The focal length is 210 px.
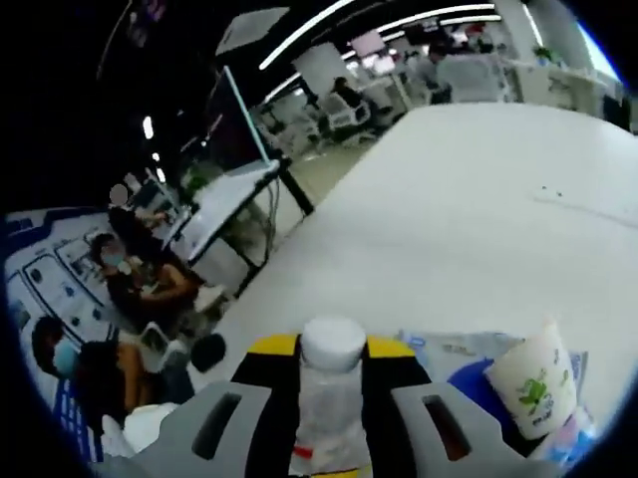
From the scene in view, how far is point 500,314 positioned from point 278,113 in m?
4.72

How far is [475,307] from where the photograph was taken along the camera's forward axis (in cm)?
18.3

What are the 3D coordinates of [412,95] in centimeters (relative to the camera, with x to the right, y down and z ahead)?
(154.2, -274.9, 301.7)

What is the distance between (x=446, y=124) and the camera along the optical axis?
1.663 ft

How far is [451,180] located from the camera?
1.104 feet

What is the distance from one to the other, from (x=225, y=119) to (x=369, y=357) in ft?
1.72

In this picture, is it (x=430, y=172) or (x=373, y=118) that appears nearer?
(x=430, y=172)

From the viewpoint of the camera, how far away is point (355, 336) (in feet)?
0.32

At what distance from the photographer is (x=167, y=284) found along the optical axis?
116.7 centimetres

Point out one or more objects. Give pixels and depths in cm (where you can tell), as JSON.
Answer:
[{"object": "white cap", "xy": [332, 343], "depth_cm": 9.3}, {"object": "cup", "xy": [528, 383]}]

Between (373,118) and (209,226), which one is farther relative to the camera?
(373,118)

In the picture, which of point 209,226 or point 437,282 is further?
point 209,226

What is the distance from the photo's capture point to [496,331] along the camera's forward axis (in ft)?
0.49

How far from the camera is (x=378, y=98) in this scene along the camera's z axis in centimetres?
267.7

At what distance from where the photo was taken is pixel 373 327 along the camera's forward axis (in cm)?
23.4

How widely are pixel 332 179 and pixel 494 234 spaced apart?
2.35 meters

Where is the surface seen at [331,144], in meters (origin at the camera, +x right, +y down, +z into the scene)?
(0.036, -1.677, 3.369)

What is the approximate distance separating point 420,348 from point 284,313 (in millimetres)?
214
